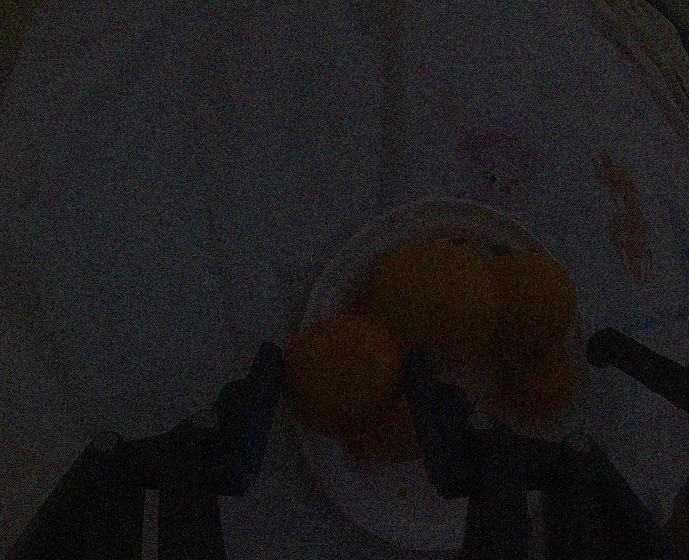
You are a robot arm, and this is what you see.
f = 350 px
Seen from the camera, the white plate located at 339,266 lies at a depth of 15.9 cm.
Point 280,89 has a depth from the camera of 18.0 cm.
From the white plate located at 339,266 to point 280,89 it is 11.3 cm.
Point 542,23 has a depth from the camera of 30.2 cm.
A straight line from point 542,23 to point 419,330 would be 44.8 cm long.
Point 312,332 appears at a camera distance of 11.3 cm.
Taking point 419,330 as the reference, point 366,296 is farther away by 3.0 cm.
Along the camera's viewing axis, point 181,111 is 15.7 cm out.
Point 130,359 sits 12.4 cm from the camera.
